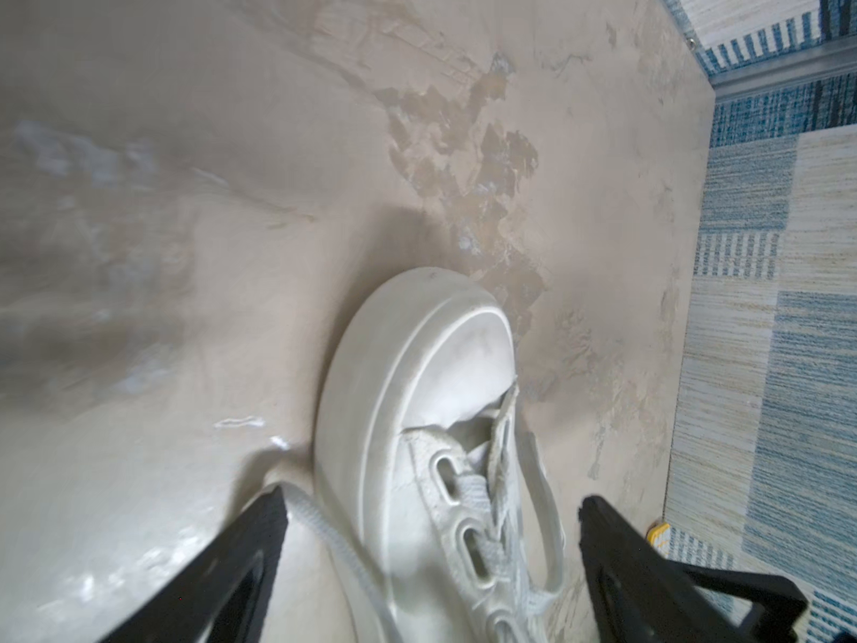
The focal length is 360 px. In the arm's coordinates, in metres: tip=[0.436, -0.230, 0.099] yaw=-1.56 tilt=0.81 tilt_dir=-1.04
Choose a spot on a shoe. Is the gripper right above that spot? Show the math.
Shoe: pixel (421, 454)
Going straight down, the gripper lands at: (296, 422)
Offset right in the picture ≈ 0.033 m
Offset up in the picture ≈ -0.008 m
Picture right, in the arm's axes = (cos(yaw), sin(yaw)) = (cos(-1.56), sin(-1.56)) = (0.011, -1.000)
Picture up, in the arm's axes = (-sin(yaw), cos(yaw)) = (1.000, 0.011)
Move = offset right · picture right + offset up · picture up = 0.033 · (0.011, -1.000) + (-0.008) · (1.000, 0.011) = (-0.008, -0.033) m
Target = tip + move = (0.436, -0.230) + (-0.008, -0.033) = (0.428, -0.263) m
Distance to move = √((-0.008)² + (-0.033)²) = 0.034 m
Lined up (within 0.02 m)? 0.034 ≥ 0.02, so no
